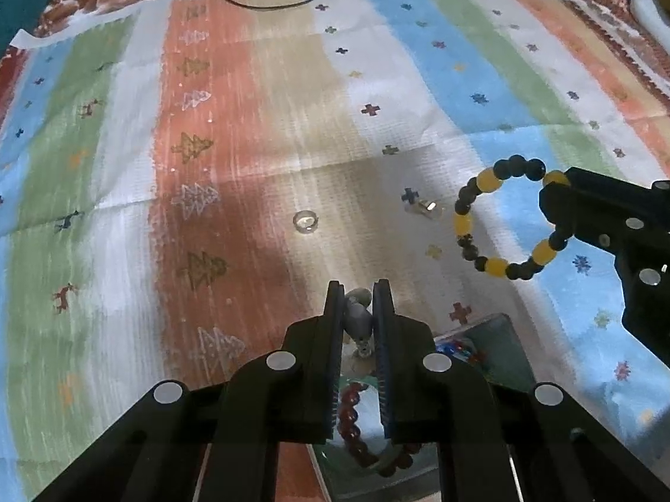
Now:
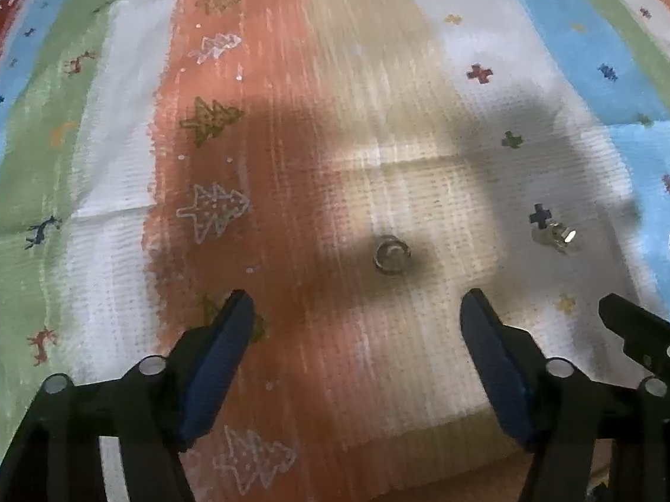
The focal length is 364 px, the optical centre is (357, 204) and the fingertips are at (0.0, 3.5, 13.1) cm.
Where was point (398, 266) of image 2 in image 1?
[311, 229]
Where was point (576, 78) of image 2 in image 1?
[450, 105]
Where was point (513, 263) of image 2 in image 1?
[392, 225]
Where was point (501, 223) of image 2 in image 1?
[382, 201]
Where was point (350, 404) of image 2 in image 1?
[281, 312]
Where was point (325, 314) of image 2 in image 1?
[265, 259]
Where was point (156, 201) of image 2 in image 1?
[157, 196]
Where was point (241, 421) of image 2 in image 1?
[210, 324]
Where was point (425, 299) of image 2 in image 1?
[329, 248]
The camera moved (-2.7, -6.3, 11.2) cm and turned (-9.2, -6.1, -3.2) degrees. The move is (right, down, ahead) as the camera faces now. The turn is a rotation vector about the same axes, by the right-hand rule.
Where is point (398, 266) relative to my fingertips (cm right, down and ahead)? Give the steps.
Match in image 1: (311, 229)
Lens distortion: small
With the camera's turn undone = (311, 229) rotated by (9.2, 6.1, 3.2) degrees = (350, 169)
Disparity in y = 169 - 266 = -97 px
Pixels from centre = 169 - 204 = -35 px
Depth = (focal length * move down - pixels from centre * move ahead) / disparity = (364 * (-6.3) - (-35) * 11.2) / (-97) = (-2293.2 - (-392)) / (-97) = -1901.2 / (-97) = 19.6 cm
Right of the camera = (x - centre x) * depth / focal length = (398 - 357) * 19.6 / 364 = 2.2 cm
Down from the camera = (y - centre y) * depth / focal length = (266 - 204) * 19.6 / 364 = 3.3 cm
Offset = (right, down, depth) - fingertips = (2.2, 3.3, 19.6) - (0.0, 3.5, 13.1) = (2.2, -0.2, 6.5) cm
Would the fingertips close on that exact spot? no
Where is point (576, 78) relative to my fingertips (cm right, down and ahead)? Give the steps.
Match in image 1: (450, 105)
Lens distortion: too large to triangulate
Estimated depth ≈ 24.8 cm
Right of the camera ≈ 18.1 cm
Down from the camera ≈ -10.4 cm
Offset = (right, down, depth) - fingertips = (18.1, -10.4, 24.8) - (0.0, 3.5, 13.1) = (18.1, -13.9, 11.7) cm
Would the fingertips close on that exact spot? no
